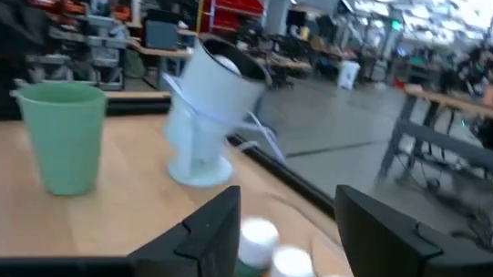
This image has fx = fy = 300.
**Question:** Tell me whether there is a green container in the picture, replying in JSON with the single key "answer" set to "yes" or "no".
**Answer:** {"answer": "yes"}

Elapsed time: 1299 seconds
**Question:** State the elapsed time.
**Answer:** 1299 seconds

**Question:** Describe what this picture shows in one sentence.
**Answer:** A dark gripper reaches over a wooden table holding a green cup-like container, a tilted white container with a pale strap around it, and some white-topped items, with a blurry workshop in the background.

**Question:** Find how much the caps @ column 275, row 255 is above or below the end effector axis, per the wrist camera. [centimetres] Just the number. Positive means up.
**Answer:** -7.5

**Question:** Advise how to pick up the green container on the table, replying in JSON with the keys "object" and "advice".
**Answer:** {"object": "green container", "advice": "Grip it gently around its sides, keep it upright, and lift it straight up so it does not tip."}

